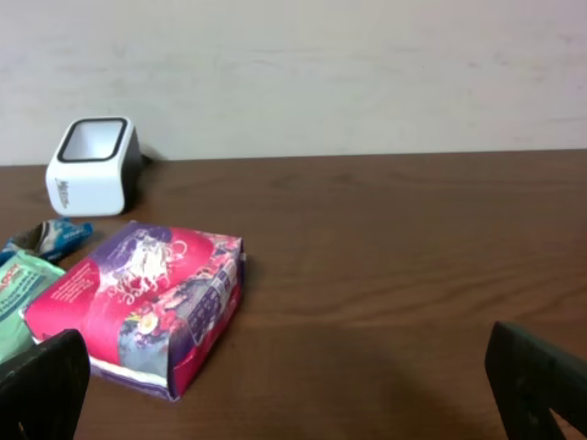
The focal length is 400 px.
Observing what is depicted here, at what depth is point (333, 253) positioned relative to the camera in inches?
15.66

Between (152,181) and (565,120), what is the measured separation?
58.8cm

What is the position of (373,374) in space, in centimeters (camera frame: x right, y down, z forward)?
(5.6, 10.8, 27.8)

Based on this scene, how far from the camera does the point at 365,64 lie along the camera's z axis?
52.3 centimetres

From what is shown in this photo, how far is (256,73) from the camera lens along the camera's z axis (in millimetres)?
528

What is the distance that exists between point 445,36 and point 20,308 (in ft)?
1.790

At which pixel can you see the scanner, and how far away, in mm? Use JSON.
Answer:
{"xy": [92, 165], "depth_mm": 436}

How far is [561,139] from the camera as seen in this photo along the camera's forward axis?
1.921ft

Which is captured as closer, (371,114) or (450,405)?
(450,405)

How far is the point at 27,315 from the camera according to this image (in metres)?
0.263

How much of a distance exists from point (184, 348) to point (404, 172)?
39.7 cm

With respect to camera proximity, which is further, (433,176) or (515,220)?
(433,176)

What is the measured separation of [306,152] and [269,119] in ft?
0.240

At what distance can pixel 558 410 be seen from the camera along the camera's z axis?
74mm

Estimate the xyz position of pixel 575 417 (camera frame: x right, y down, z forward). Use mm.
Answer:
(48, 34, 69)

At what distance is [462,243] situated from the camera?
1.343ft

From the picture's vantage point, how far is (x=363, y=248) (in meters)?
0.403

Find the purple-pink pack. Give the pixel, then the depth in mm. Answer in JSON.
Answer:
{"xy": [143, 300], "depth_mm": 269}

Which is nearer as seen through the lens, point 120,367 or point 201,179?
point 120,367
